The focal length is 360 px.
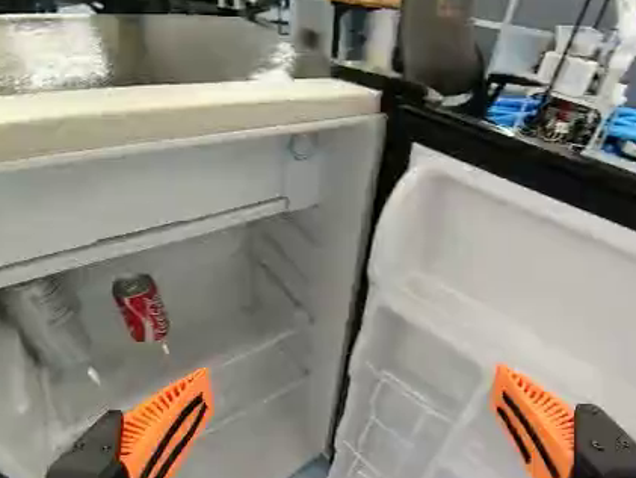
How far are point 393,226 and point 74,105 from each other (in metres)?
0.250

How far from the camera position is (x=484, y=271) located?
354 mm

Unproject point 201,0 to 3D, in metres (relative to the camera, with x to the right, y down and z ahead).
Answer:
(-1.420, -2.916, 5.144)

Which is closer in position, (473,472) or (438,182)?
(438,182)

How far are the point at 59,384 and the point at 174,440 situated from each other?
54.6 centimetres

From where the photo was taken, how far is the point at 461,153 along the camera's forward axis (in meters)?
0.327

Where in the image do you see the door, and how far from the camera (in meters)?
(565, 298), 0.303 meters

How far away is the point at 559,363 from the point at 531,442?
23.9 centimetres

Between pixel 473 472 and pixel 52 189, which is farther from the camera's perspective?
pixel 473 472

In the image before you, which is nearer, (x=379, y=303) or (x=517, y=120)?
(x=379, y=303)

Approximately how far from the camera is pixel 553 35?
123.35 inches

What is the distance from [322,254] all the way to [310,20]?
319.1 cm

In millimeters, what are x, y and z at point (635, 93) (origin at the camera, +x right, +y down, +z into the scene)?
(2707, -1250, 3023)

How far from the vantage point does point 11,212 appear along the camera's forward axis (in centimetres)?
31.9

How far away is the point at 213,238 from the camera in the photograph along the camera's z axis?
30.11 inches

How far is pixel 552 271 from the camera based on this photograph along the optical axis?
1.003 ft

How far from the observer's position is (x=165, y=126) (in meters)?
0.276

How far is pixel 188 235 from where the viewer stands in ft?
1.410
